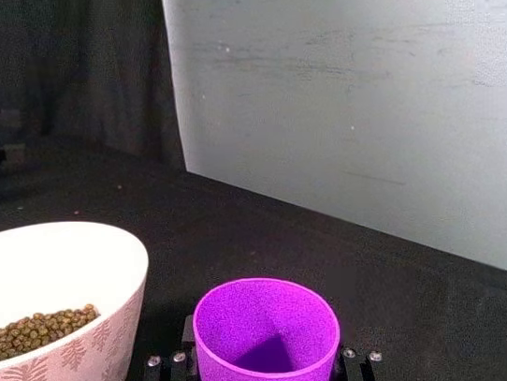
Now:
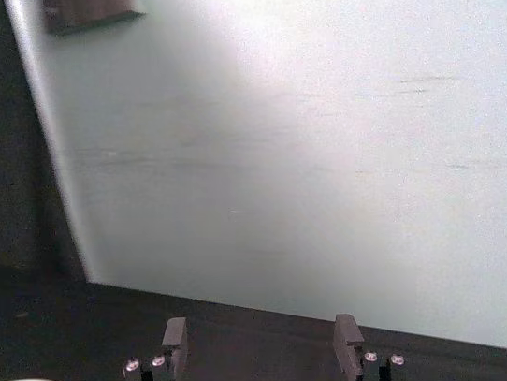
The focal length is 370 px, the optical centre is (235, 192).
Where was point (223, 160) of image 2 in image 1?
[348, 63]
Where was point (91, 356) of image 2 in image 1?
[178, 230]
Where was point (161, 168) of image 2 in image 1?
[275, 68]
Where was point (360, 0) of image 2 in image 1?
out of view
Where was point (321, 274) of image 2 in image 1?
[440, 214]
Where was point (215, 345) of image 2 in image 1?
[311, 247]
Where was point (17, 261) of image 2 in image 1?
[125, 148]
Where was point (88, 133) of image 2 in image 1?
[204, 25]
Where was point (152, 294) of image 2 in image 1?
[247, 187]
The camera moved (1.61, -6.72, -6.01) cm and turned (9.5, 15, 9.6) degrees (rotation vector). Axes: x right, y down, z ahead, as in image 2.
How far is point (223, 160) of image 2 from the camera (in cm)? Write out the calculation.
Match in image 1: (348, 63)
Lens distortion: small
Without the rotation = (348, 63) rotated by (-9.5, -15, -9.6) degrees = (229, 124)
Parallax in y = 124 - 160 = -36 px
Pixels from centre = 124 - 192 = -68 px
Depth = (focal length * move down - pixels from centre * move ahead) / parallax = (370 * (-6.72) - (-68) * (-6.01)) / (-36) = (-2486.4 - 408.68) / (-36) = -2895.08 / (-36) = 80.4 cm
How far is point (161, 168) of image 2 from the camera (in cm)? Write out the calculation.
Match in image 1: (275, 68)
Lens distortion: small
Without the rotation = (275, 68) rotated by (-9.5, -15, -9.6) degrees = (162, 135)
Parallax in y = 135 - 168 = -33 px
Pixels from centre = 135 - 192 = -57 px
Depth = (focal length * move down - pixels from centre * move ahead) / parallax = (370 * (-6.72) - (-57) * (-6.01)) / (-33) = (-2486.4 - 342.57) / (-33) = -2828.97 / (-33) = 85.7 cm
